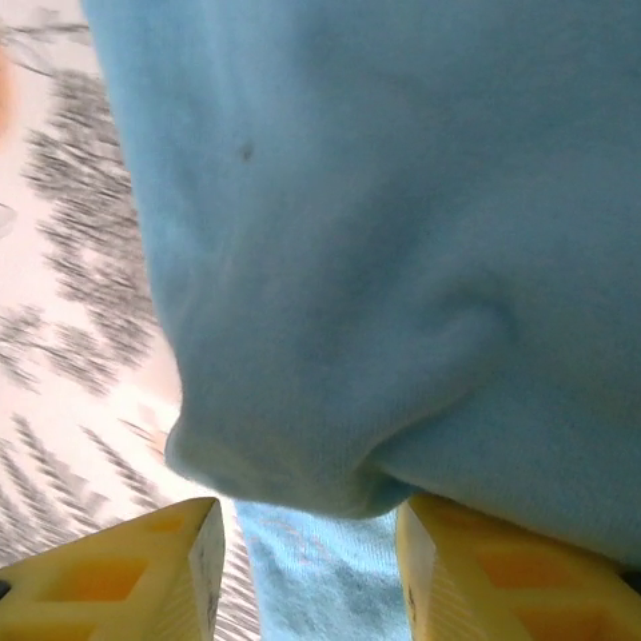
### The blue cloth at <437, 221> sideways from the fingers: how far (mm)? Return JSON. Count right as positive.
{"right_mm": 17}

